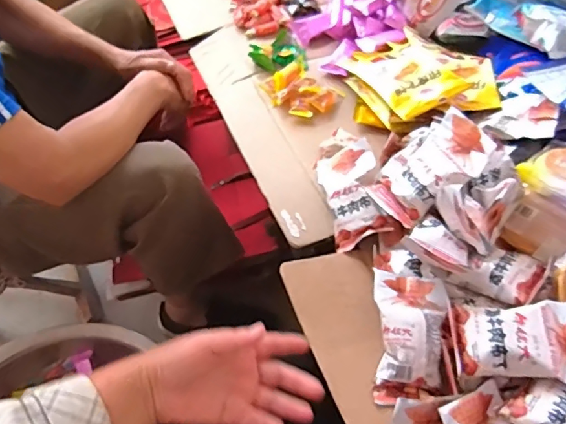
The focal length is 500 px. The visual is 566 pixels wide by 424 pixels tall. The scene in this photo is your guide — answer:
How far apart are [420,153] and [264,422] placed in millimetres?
345

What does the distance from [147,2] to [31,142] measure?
1.205 meters

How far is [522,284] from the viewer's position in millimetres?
508

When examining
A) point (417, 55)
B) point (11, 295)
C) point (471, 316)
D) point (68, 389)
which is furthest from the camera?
point (11, 295)

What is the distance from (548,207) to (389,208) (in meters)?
0.172

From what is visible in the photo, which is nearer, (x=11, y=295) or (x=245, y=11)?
(x=245, y=11)

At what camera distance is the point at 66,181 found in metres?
0.603

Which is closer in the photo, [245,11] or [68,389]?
[68,389]

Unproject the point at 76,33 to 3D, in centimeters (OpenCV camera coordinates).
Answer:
(-33.9, -29.2, 81.3)

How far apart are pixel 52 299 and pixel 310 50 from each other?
78.1 cm

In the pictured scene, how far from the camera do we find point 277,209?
0.654 meters

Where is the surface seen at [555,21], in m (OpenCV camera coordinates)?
(0.367, -0.257, 0.684)

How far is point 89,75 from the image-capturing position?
88.5 cm

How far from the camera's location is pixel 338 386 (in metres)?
0.487

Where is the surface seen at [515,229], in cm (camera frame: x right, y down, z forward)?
(26.1, 1.9, 56.2)

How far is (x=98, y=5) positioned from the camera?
0.883m

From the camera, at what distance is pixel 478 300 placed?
1.781 ft

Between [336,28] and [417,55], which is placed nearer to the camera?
[417,55]

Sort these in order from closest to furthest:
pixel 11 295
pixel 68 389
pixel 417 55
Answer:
pixel 68 389 → pixel 417 55 → pixel 11 295

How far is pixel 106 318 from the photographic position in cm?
104.3

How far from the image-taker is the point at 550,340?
0.463 metres

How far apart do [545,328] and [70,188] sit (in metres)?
0.551

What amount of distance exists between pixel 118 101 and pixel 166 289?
33.4 cm
